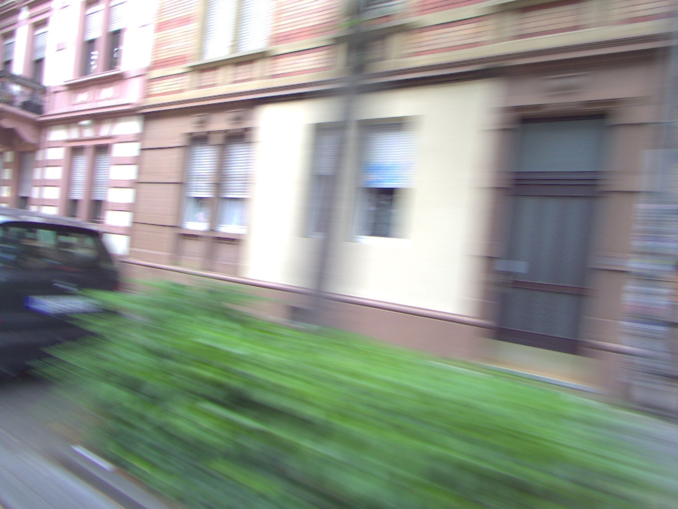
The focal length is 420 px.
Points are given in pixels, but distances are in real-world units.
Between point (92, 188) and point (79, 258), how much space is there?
801 cm

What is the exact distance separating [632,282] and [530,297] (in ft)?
3.73

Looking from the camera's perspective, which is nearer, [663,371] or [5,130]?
[663,371]

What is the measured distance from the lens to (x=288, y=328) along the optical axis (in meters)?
7.10

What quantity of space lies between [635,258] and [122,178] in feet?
32.5

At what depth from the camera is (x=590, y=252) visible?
5418 millimetres

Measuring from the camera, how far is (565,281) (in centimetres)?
549

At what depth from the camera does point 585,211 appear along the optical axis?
5.48m

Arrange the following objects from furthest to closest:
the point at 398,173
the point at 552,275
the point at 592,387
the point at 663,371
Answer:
the point at 398,173
the point at 552,275
the point at 592,387
the point at 663,371

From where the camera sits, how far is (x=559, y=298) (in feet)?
18.3

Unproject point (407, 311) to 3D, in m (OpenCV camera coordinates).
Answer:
(1.00, 0.80, 6.15)

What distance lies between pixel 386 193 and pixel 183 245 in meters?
4.57

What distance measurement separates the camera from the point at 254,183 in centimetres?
785

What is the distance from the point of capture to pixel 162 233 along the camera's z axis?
9.04 meters

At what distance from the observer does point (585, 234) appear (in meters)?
5.46

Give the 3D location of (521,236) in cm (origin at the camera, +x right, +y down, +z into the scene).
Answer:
(248, -23, 581)

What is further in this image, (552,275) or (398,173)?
(398,173)

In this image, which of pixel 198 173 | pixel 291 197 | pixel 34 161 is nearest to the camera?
pixel 291 197

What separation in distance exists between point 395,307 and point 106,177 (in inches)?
327

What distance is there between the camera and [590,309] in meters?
5.36

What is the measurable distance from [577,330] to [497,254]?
133 centimetres

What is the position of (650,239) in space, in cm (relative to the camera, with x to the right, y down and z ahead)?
(356, -16, 494)

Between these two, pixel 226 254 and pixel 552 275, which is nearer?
pixel 552 275
